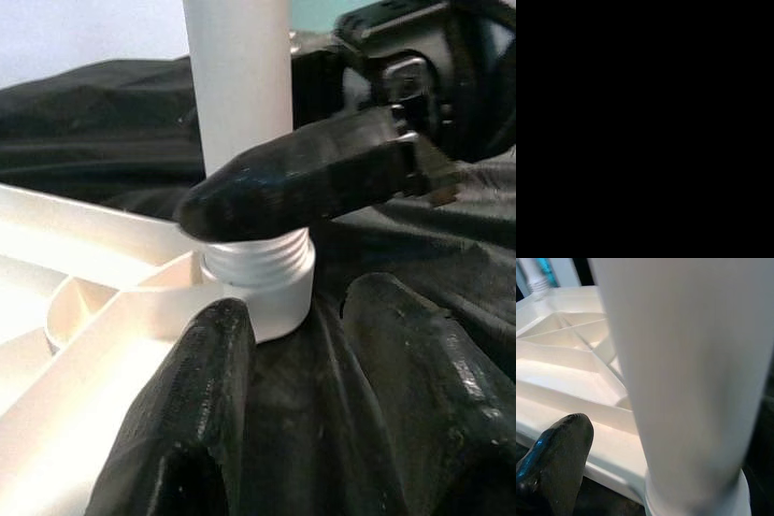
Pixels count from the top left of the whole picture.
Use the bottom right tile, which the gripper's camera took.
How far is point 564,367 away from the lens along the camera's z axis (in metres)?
0.244

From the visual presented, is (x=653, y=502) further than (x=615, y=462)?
No

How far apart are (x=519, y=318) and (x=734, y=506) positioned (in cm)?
37.3

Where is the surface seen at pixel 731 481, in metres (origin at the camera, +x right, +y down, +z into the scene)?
(0.029, 0.032, 0.074)

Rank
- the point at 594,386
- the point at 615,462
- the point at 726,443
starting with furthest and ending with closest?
the point at 594,386 → the point at 615,462 → the point at 726,443

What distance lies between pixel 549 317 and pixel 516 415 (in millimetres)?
210

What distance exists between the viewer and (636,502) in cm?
13.0

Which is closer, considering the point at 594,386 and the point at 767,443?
the point at 767,443

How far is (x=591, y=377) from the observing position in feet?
0.741

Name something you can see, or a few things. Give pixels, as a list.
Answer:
- white leg (693, 381)

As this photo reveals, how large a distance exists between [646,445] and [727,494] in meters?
0.034

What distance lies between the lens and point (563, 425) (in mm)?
77

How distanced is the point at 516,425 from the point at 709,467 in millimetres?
167

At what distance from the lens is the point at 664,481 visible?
7.1 cm

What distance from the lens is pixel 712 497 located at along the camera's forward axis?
7.2cm

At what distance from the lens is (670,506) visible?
81 mm

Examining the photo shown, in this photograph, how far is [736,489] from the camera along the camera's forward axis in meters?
0.078

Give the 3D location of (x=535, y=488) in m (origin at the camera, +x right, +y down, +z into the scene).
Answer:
(-0.029, 0.027, 0.056)
